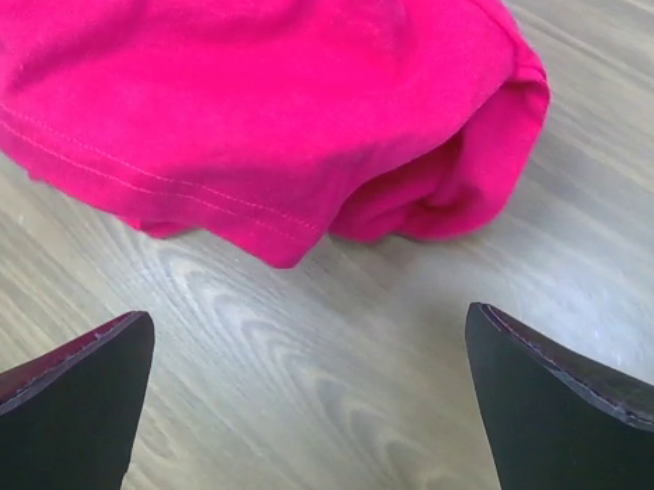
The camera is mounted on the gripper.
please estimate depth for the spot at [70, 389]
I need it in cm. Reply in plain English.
Along the camera's viewing axis, the spot at [70, 389] is 10.2 cm out.
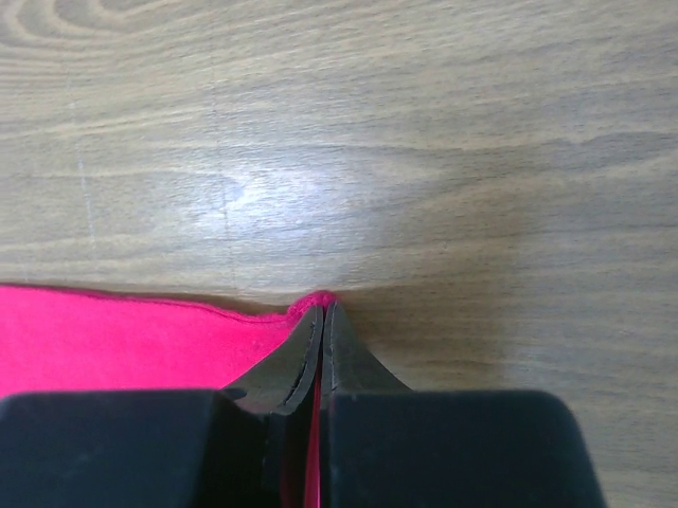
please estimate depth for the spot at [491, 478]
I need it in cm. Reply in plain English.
Along the camera's viewing axis, the spot at [491, 478] is 3.0 cm out.
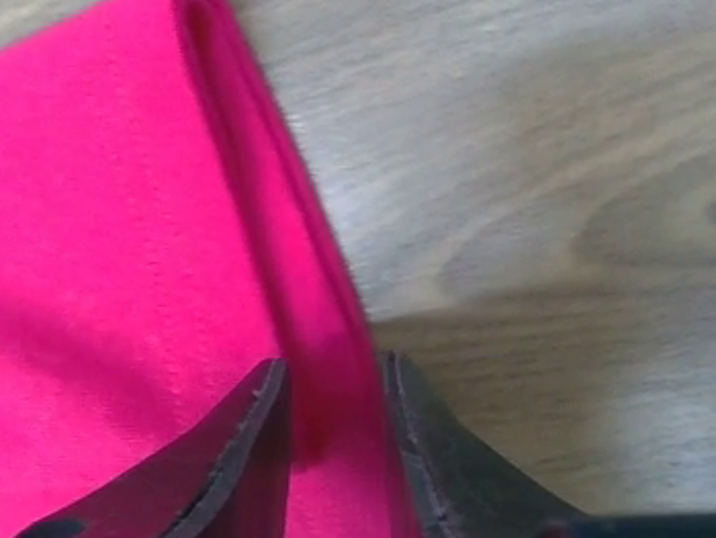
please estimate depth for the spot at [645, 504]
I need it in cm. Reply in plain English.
Along the camera's viewing axis, the spot at [645, 504] is 14.9 cm out.
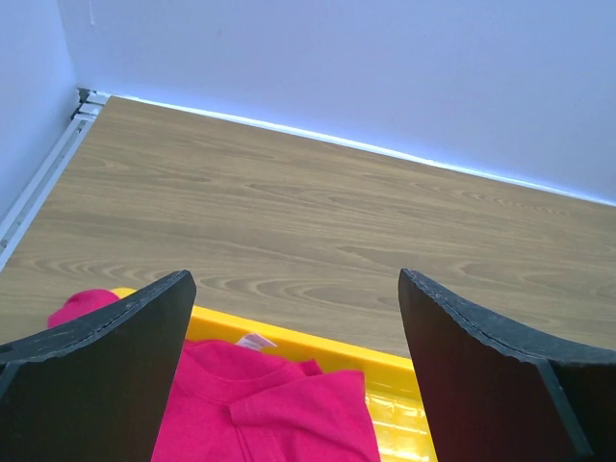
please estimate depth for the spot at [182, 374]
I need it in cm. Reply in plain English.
Along the camera's viewing axis, the spot at [182, 374] is 31.2 cm out.
